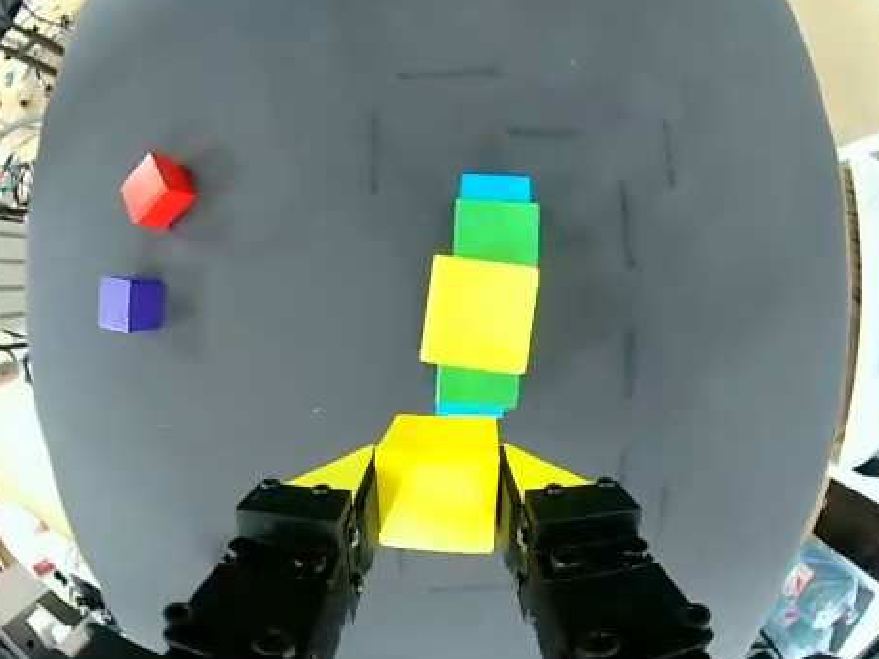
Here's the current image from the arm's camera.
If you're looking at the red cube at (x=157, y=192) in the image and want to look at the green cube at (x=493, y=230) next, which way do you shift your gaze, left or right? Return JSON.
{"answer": "right"}
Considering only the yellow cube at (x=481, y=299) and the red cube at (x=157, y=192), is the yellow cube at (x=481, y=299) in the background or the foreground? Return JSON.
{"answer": "the foreground"}
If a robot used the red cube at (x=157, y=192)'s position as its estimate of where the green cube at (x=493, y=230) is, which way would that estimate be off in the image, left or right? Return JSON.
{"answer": "left"}
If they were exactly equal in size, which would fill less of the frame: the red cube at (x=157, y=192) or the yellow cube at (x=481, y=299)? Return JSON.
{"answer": "the red cube"}
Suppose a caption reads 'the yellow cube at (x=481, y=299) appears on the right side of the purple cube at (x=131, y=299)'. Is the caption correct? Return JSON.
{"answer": "yes"}
